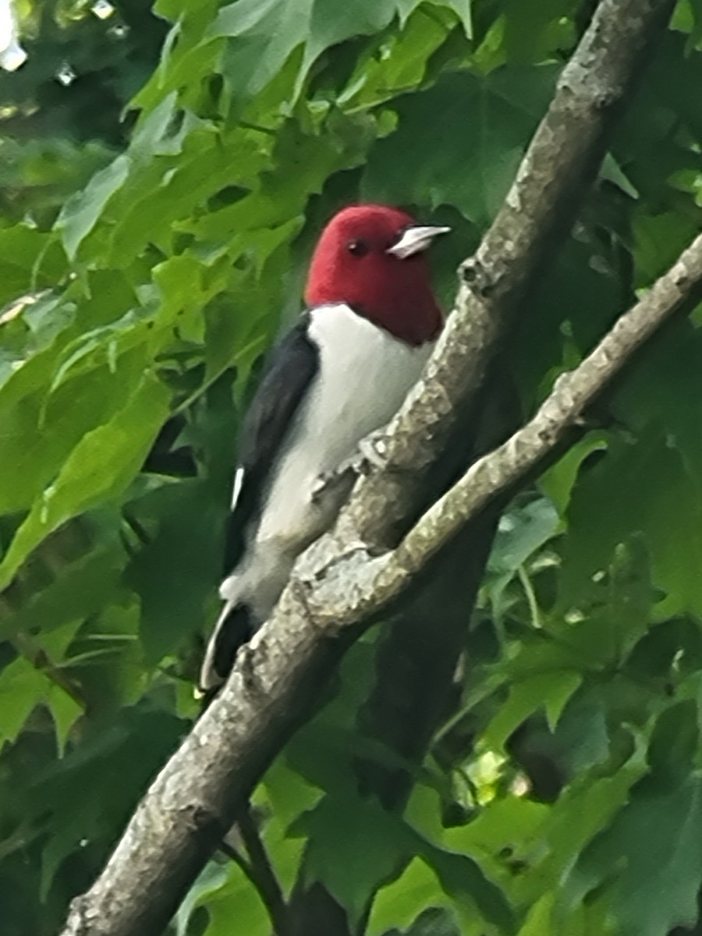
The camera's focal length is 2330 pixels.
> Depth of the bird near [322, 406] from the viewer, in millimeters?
895 millimeters.
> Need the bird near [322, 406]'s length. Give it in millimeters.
200 millimeters.
